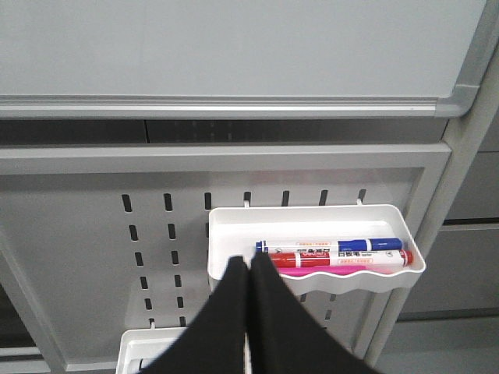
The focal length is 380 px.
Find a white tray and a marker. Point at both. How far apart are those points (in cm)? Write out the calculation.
White tray: at (236, 227), depth ≈ 38.8 cm
Marker: at (385, 243), depth ≈ 38.0 cm
Offset across the image ≈ 14.9 cm
Depth offset = 38.8 − 38.0 = 0.8 cm
Straight-line distance = √(offset across the image² + depth offset²) = √(14.9² + 0.8²) = 14.9 cm
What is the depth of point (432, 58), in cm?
30.9
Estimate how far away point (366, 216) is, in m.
0.404
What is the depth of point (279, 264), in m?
0.357
